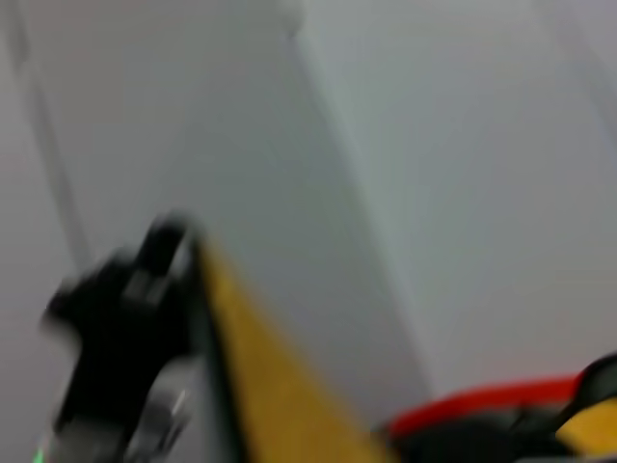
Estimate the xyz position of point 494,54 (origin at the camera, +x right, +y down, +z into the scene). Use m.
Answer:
(0.192, -0.192, 0.631)

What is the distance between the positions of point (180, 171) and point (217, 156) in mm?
54

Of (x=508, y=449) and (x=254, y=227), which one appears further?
(x=254, y=227)

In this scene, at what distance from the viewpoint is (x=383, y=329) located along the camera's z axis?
788 millimetres

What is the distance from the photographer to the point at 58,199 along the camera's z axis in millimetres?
708

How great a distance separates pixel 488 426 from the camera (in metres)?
0.444

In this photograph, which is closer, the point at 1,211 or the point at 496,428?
the point at 496,428

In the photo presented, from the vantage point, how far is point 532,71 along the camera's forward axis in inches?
23.54

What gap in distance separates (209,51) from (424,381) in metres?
0.548

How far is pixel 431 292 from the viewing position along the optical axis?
29.83 inches

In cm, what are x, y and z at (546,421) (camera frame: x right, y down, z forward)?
(22.6, 18.4, 57.7)

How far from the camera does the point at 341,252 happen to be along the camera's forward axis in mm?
803

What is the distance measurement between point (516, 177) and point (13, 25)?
64.7 cm

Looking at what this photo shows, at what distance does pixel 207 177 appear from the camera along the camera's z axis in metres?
0.775

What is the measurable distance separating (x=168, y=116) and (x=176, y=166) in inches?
2.86

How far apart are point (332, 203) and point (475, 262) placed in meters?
0.226

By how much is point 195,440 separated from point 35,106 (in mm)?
450

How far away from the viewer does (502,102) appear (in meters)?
0.630

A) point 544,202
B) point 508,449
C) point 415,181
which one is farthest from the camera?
point 415,181

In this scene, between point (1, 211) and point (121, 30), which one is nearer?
point (1, 211)

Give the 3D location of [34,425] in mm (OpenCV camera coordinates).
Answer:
(-303, 208, 636)

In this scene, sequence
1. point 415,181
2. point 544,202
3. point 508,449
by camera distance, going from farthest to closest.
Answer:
point 415,181
point 544,202
point 508,449

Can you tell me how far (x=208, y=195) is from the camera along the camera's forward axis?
0.768 metres
